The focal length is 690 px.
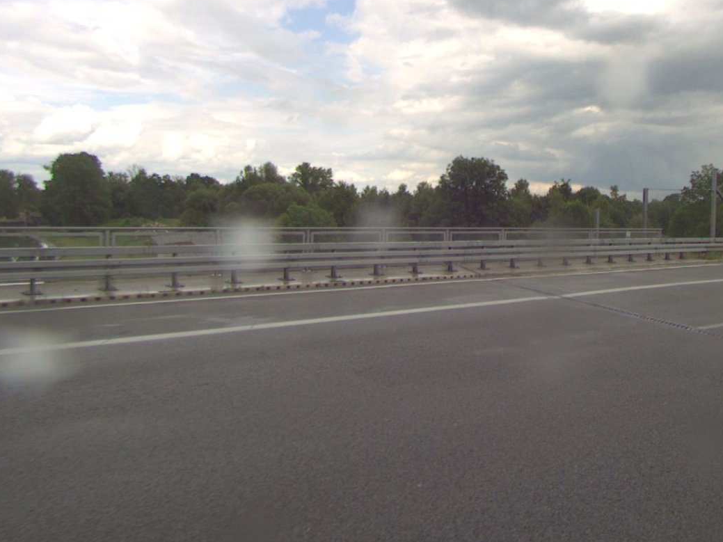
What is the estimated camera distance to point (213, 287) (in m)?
14.4

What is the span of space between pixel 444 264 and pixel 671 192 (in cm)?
1589

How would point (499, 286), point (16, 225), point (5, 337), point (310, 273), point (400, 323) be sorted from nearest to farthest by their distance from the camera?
1. point (5, 337)
2. point (400, 323)
3. point (16, 225)
4. point (499, 286)
5. point (310, 273)

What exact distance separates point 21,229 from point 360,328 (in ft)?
27.4

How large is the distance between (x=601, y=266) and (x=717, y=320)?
12249 mm

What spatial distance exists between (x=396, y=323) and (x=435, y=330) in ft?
2.13

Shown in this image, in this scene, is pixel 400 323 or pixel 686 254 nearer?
pixel 400 323

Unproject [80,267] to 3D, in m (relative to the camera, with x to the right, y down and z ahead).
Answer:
(-5.23, -0.08, 13.38)

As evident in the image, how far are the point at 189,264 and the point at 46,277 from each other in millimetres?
2740

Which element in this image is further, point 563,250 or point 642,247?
point 642,247

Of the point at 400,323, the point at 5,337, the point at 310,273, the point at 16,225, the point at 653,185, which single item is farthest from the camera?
the point at 653,185

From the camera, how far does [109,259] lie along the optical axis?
13.7 metres

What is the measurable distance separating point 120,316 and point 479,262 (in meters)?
12.5

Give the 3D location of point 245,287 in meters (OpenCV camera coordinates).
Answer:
(-2.41, 0.32, 14.87)

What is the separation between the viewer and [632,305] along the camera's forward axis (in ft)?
38.6

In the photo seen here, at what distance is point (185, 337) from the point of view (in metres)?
8.54

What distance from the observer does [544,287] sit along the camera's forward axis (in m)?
14.8

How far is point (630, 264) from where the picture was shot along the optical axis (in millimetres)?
23291

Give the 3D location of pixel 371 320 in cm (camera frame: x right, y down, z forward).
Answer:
(16, 67, 980)

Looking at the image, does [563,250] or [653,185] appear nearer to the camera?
[563,250]

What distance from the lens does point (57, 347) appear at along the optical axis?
26.0ft

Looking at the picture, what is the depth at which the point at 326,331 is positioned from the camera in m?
9.00

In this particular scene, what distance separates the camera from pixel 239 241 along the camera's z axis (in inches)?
656
